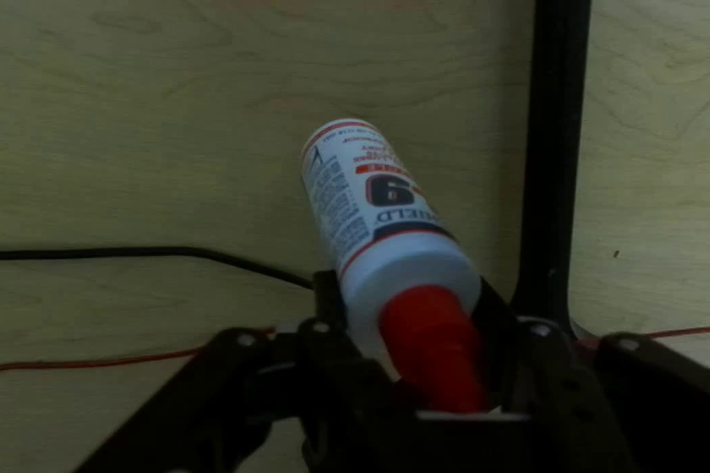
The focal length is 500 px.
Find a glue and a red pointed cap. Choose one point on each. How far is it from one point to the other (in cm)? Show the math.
Glue: pixel (409, 278), depth ≈ 14.6 cm
Red pointed cap: pixel (430, 335), depth ≈ 13.6 cm
Gap in the image plane ≈ 1.6 cm
Depth gap = 14.6 − 13.6 = 1.0 cm
Total distance = √(gap in the image plane² + depth gap²) = √(1.6² + 1.0²) = 1.9 cm
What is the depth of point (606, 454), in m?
0.076
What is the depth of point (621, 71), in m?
0.240
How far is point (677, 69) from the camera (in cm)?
24.3
